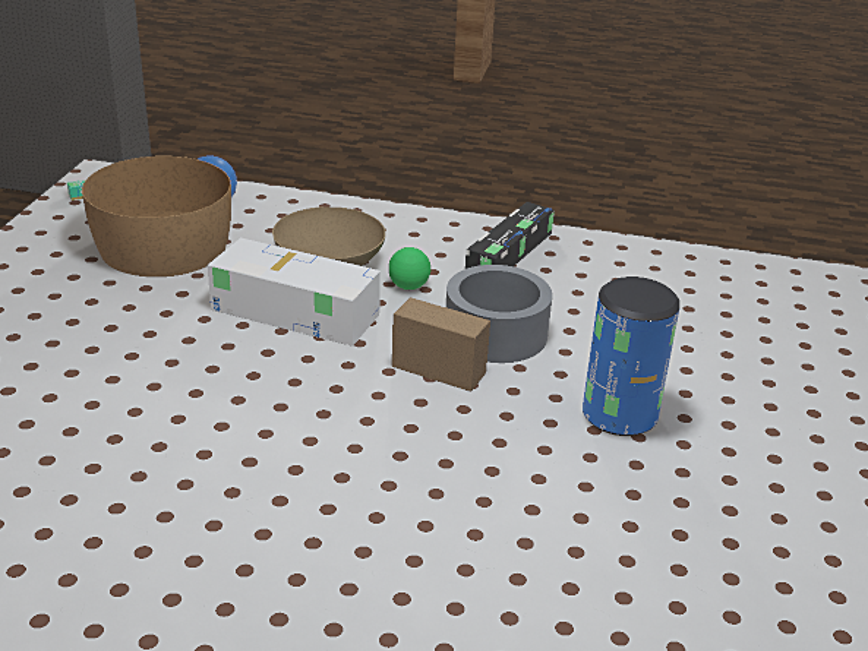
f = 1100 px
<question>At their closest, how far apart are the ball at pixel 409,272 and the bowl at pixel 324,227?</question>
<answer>0.016 meters</answer>
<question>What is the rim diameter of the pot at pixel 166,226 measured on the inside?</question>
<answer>0.143 meters</answer>
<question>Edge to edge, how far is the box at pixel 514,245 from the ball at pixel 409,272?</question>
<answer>0.043 meters</answer>
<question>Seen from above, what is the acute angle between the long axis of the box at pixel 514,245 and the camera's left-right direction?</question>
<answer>59°</answer>
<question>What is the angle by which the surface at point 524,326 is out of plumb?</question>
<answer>0°</answer>
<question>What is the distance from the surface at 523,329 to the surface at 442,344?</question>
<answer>0.083 meters</answer>
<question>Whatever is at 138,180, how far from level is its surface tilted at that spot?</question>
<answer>86°</answer>
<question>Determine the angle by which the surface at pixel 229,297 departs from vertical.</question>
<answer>0°</answer>
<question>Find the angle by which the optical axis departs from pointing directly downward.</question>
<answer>58°</answer>
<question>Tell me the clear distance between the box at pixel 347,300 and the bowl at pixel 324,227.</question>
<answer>0.012 meters</answer>
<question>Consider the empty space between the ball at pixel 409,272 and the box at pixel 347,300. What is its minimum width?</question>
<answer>0.042 meters</answer>
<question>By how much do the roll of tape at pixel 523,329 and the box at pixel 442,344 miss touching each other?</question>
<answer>0.017 meters</answer>
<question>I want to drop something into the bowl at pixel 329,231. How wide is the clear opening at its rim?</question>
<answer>0.112 meters</answer>
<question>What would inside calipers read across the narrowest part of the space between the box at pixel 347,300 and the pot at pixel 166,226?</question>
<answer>0.040 meters</answer>
